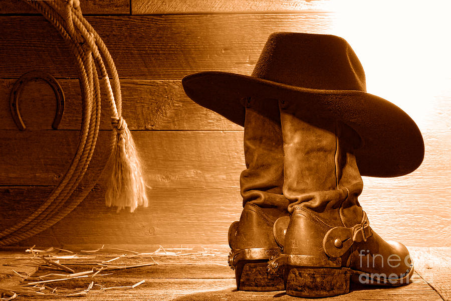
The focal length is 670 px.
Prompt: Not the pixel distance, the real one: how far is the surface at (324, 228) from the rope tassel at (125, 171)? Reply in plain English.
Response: About 487 mm, straight-line.

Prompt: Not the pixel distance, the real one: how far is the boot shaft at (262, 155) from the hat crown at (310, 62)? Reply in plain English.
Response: About 172 mm, straight-line.

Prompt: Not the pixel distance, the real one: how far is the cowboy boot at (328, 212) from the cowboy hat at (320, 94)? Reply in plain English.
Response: About 183 mm, straight-line.

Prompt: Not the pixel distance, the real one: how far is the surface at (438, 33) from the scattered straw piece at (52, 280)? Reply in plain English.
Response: About 946 mm, straight-line.

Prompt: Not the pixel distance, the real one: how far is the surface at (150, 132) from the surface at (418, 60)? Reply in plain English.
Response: About 610 mm, straight-line.

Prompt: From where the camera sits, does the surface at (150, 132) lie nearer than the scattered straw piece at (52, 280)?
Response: Nope.

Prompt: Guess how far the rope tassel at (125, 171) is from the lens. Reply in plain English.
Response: I'd estimate 1349 mm.

